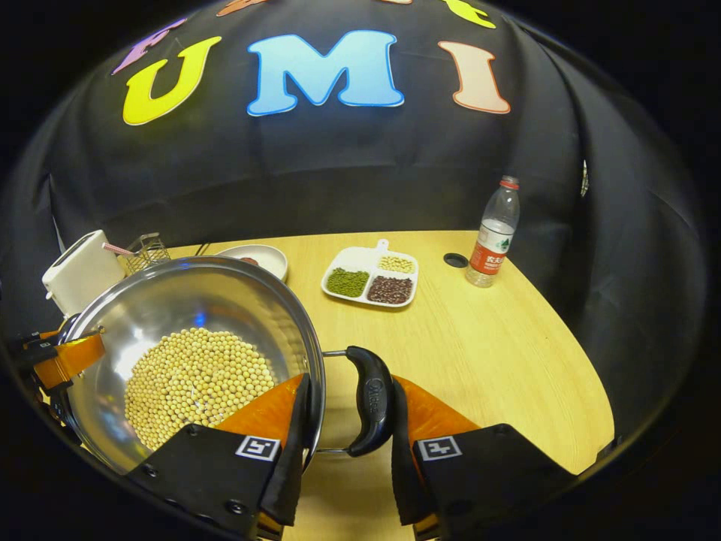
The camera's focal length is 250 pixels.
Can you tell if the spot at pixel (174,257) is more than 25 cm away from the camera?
Yes.

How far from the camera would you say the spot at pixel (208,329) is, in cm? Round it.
21 cm.

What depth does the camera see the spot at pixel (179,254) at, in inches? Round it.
20 in.

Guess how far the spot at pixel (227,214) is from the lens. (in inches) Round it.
21 in.

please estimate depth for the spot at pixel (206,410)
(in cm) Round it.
14 cm.

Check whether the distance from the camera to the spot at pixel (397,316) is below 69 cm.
Yes.

